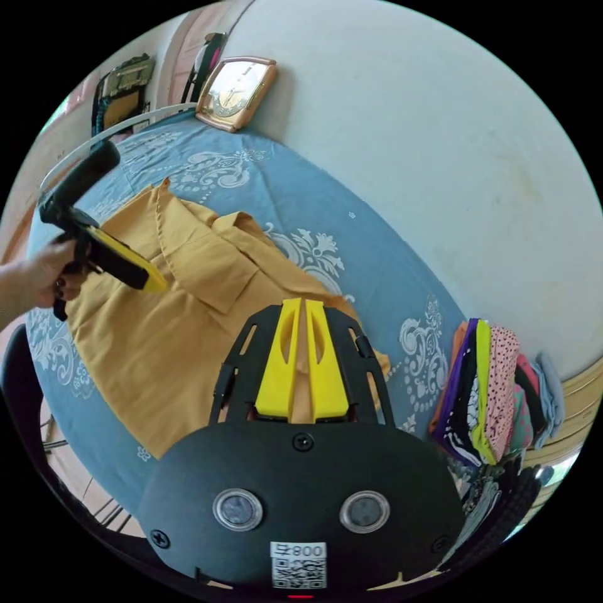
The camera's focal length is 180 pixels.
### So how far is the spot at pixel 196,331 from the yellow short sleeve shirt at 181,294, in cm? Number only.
7.8

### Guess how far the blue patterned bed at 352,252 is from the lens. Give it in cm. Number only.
49.2

